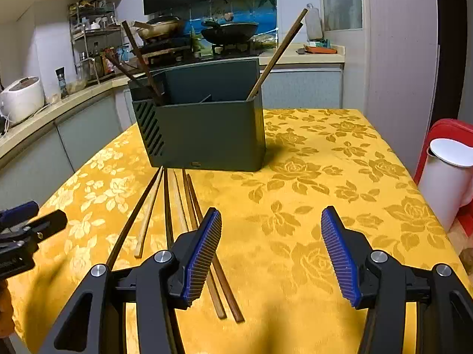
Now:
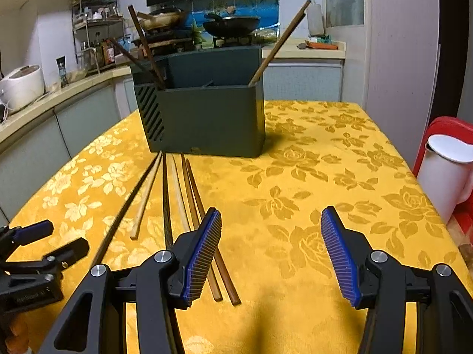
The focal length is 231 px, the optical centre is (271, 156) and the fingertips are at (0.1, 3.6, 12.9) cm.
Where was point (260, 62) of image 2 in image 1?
[257, 75]
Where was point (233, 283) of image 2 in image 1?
[236, 301]
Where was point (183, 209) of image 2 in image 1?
[185, 226]
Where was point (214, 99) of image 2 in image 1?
[213, 113]
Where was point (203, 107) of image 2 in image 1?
[201, 122]
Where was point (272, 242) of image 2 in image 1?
[273, 259]
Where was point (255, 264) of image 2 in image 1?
[257, 282]
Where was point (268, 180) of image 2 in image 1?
[269, 195]
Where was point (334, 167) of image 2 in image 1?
[335, 179]
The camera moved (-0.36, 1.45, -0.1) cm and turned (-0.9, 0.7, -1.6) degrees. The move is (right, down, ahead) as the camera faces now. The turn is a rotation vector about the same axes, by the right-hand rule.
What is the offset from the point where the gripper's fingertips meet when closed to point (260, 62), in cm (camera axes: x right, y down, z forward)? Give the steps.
Match in image 1: (257, 75)
Lens distortion: small
Corrected for the turn = (257, 75) rotated by (0.9, -0.7, 1.6) degrees = (256, 70)
Shift in y = 70 - 62 = 8 px, too small to triangulate
Estimated depth ≈ 32.2 cm
Right of the camera ≈ -1.6 cm
Down from the camera ≈ -14.0 cm
From the fingertips = (right, down, depth) - fingertips = (-1.6, -14.0, 32.2) - (0.1, 3.6, 12.9) = (-1.7, -17.6, 19.3) cm
Would closing now pinch that exact spot? no
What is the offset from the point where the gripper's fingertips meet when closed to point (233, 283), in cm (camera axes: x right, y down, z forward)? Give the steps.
Match in image 1: (236, 301)
Lens distortion: too large to triangulate
Estimated depth ≈ 17.5 cm
Right of the camera ≈ -3.2 cm
Down from the camera ≈ 10.9 cm
From the fingertips = (right, down, depth) - fingertips = (-3.2, 10.9, 17.5) - (0.1, 3.6, 12.9) = (-3.3, 7.3, 4.6) cm
Would closing now pinch that exact spot? no
